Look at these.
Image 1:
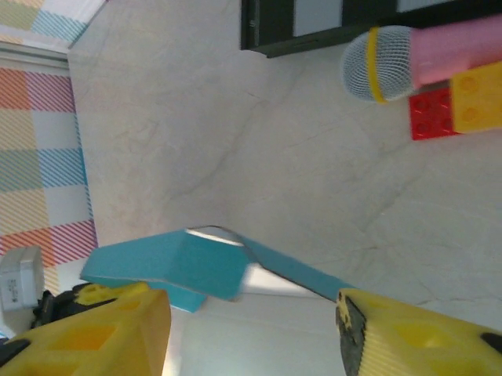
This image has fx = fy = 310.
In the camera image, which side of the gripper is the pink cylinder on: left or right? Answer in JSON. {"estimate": "right"}
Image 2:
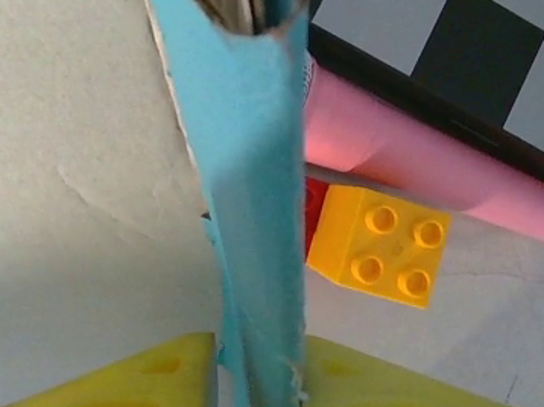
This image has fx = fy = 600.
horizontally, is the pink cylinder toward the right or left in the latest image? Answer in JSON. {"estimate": "right"}
